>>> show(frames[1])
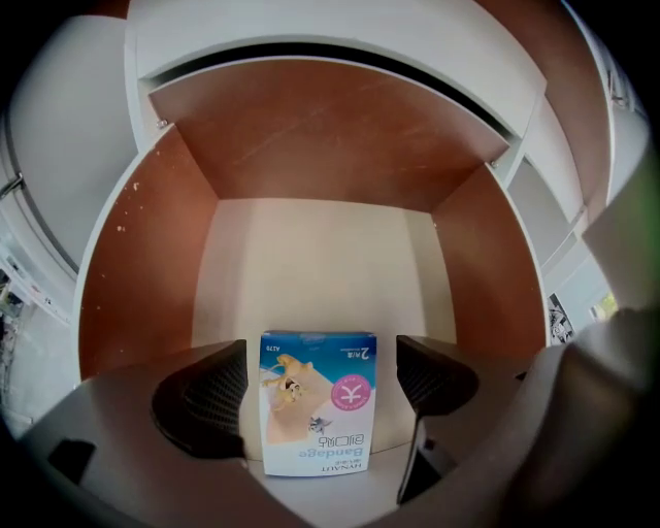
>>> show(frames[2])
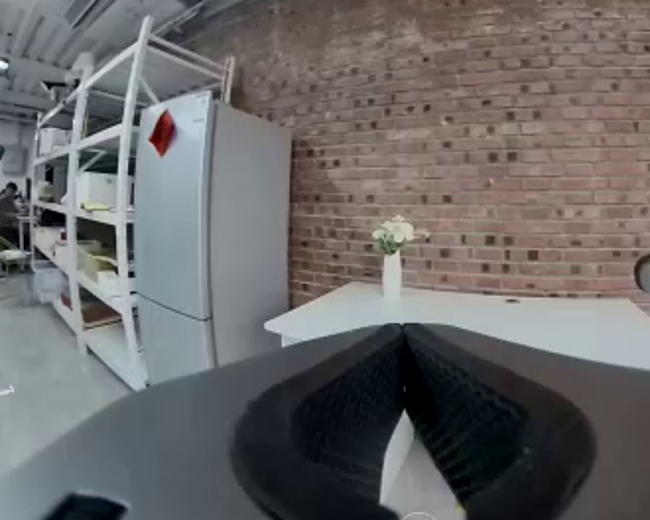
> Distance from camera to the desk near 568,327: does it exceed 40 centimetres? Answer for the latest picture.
Yes.
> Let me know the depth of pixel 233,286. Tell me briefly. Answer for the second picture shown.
129.3 centimetres or so.
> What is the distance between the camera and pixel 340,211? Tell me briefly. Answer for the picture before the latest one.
About 16.9 centimetres.
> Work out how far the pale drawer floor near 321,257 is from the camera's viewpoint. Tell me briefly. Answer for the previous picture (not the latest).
Close to 14.9 centimetres.
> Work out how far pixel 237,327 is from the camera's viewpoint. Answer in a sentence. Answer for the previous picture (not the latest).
The camera is 12.3 centimetres from pixel 237,327.
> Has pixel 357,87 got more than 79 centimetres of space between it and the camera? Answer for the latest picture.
Yes.
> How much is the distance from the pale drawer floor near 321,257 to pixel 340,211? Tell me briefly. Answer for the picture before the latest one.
Looks like 6.1 centimetres.
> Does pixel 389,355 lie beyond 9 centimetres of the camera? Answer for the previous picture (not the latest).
Yes.
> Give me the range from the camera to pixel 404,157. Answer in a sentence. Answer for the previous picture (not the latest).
The depth is 11.3 centimetres.
